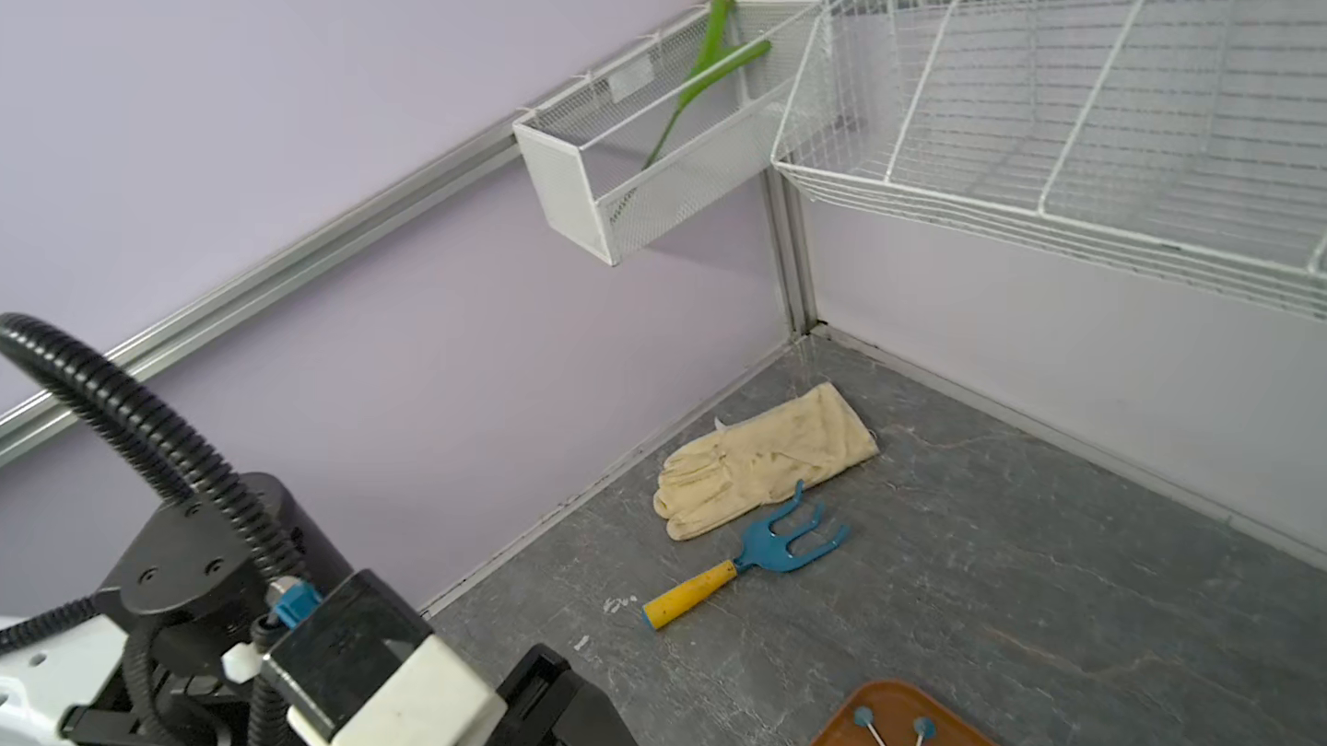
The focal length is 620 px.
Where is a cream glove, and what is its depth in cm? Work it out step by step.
Position in the image: (732, 471)
Opposite edges: (653, 501), (858, 417)
Apparent span = sqrt((858 - 653)^2 + (501 - 417)^2) = 222 px
Actual span: about 24.6 cm
Distance from the camera = focal length * actual span / apparent span = 620 * 24.6 / 222 = 68.7 cm
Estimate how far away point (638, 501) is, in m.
0.753
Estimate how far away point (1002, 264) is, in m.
0.585
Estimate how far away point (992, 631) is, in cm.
50.8
